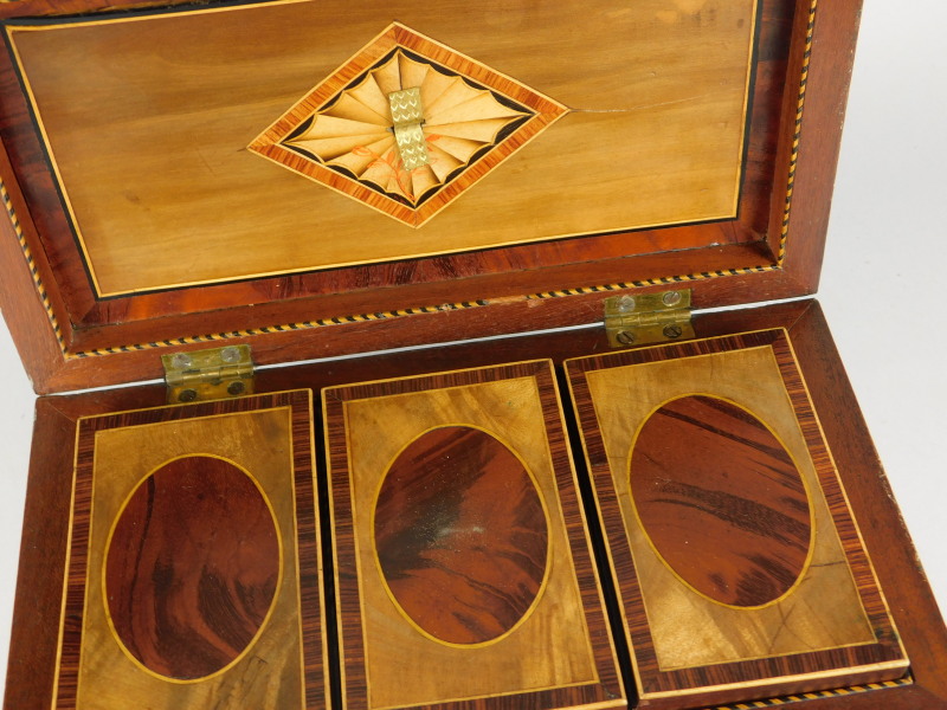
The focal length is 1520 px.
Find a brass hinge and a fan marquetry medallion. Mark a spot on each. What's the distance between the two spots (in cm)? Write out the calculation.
Brass hinge: at (208, 374), depth ≈ 54.0 cm
Fan marquetry medallion: at (407, 126), depth ≈ 49.4 cm
Offset in the image plane ≈ 10.9 cm
Depth offset = 54.0 - 49.4 = 4.6 cm
Distance = √(offset in the image plane² + depth offset²) = √(10.9² + 4.6²) = 11.8 cm
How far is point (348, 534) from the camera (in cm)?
50.2
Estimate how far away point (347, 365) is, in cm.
54.6
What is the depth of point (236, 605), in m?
0.490
